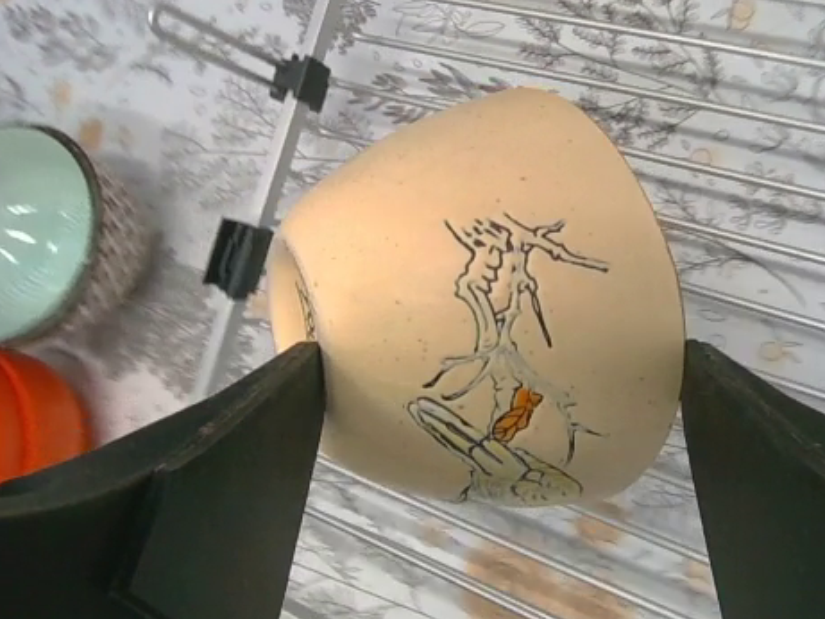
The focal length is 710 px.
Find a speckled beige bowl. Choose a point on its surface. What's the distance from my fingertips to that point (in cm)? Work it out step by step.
Where the fingertips would meet: pixel (504, 359), depth ≈ 14.9 cm
Speckled beige bowl: pixel (480, 278), depth ≈ 14.1 cm
Ahead = object depth - fingertip depth = 14.1 - 14.9 = -0.8 cm
Right of the fingertips ≈ -0.5 cm
Down from the fingertips ≈ -1.7 cm
Distance = √(ahead² + right² + down²) = √((-0.8)² + (-0.5)² + (-1.7)²) = 1.9 cm
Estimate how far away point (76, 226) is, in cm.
35.6
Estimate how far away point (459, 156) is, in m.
0.16
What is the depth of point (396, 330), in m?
0.14
